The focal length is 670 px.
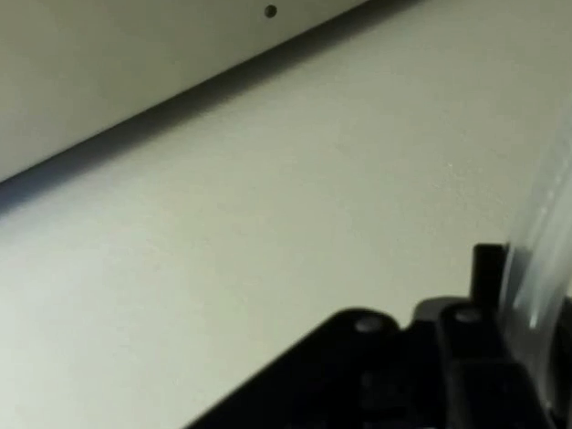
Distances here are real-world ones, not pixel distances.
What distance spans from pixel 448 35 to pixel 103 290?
0.498 m

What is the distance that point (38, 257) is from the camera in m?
0.709

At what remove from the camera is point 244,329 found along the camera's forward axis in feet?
1.996

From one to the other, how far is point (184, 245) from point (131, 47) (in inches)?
8.21

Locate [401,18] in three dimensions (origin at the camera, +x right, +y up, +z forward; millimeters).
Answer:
(149, 252, 852)

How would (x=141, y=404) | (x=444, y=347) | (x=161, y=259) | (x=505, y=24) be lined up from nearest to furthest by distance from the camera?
(x=444, y=347), (x=141, y=404), (x=161, y=259), (x=505, y=24)

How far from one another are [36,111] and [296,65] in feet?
0.978

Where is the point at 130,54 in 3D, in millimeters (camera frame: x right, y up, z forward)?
(-156, 163, 716)

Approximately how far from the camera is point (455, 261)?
605mm

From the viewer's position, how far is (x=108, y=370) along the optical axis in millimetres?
608

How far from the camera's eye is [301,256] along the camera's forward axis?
2.127 ft

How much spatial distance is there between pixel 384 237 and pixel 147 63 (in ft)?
1.025

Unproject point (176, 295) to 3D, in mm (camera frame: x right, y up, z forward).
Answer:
(-100, -76, 648)

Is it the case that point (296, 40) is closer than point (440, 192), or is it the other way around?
point (440, 192)

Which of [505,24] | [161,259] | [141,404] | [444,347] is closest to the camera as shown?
[444,347]

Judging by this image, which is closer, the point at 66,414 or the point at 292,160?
the point at 66,414

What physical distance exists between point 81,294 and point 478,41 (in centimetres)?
53.0

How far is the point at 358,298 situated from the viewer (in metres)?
0.604

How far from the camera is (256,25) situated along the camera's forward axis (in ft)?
2.534

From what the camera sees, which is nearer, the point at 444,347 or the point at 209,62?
the point at 444,347

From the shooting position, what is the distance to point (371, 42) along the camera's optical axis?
83.4cm

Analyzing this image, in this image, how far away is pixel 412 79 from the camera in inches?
30.55

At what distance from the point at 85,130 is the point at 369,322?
68.0 cm
